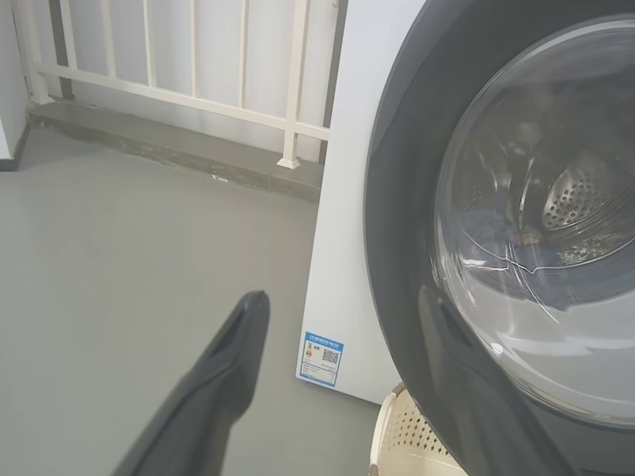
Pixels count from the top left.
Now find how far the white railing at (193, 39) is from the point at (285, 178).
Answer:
46.7 cm
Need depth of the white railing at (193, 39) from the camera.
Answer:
109.3 cm
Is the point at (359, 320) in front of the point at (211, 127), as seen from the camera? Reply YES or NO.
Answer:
YES
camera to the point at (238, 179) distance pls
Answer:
122.5 cm
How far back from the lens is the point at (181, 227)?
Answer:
100.8 cm
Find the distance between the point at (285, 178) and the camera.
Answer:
115.7 cm
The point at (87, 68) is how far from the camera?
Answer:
126.3 cm
